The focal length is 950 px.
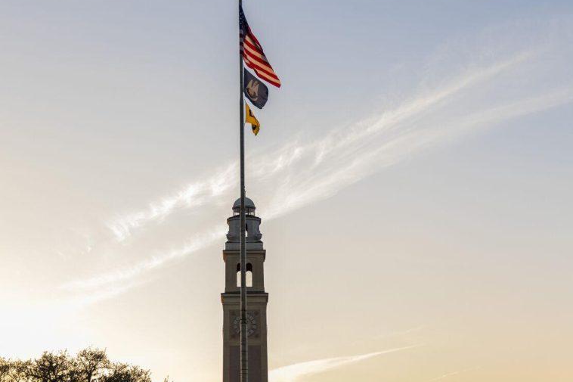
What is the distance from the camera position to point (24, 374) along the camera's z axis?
171 feet

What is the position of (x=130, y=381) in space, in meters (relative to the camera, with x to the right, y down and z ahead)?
(-8.67, 10.57, 52.35)

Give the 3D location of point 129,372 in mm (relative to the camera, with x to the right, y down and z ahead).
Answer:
(-8810, 10185, 52976)

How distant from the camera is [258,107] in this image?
34.5 meters

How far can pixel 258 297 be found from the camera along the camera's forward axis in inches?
3137

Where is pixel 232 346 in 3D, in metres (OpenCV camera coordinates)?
(-4.48, 12.82, 78.31)

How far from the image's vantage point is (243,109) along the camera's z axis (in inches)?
1364

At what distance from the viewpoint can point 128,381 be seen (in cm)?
5222

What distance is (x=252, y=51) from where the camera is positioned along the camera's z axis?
1367 inches

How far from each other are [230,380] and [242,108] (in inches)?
1832

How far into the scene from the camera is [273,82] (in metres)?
34.9

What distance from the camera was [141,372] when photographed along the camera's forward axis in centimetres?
5358

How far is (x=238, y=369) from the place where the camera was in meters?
76.2
